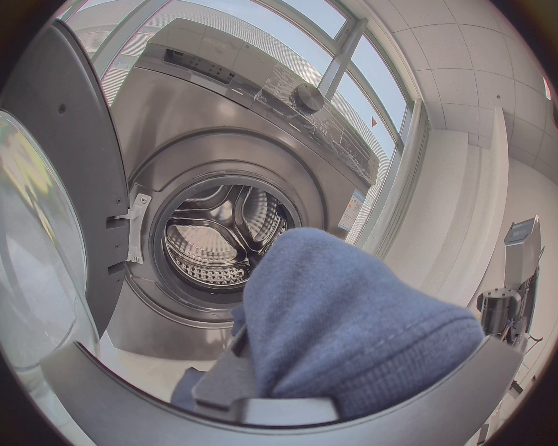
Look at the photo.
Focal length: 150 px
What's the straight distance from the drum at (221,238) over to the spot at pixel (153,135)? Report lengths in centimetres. roughly 45.6 centimetres
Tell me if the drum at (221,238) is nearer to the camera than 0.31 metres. no
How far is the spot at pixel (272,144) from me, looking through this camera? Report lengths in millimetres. roughly 245 millimetres
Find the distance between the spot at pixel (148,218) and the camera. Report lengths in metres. roughly 0.203 metres
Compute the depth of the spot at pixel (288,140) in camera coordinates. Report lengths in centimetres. roughly 24.9 centimetres
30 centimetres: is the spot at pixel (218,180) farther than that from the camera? no
